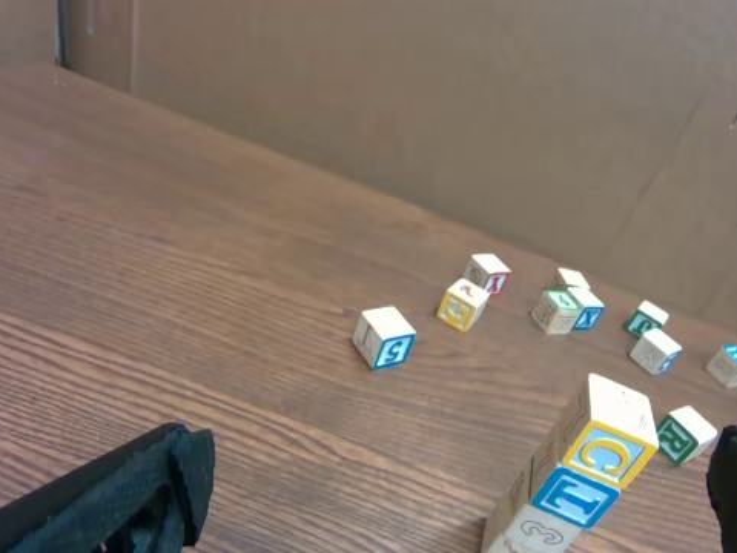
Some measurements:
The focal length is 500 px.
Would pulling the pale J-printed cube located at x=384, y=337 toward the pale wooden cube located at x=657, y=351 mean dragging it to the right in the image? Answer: yes
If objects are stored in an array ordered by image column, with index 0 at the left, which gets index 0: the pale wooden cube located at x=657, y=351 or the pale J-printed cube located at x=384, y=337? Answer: the pale J-printed cube
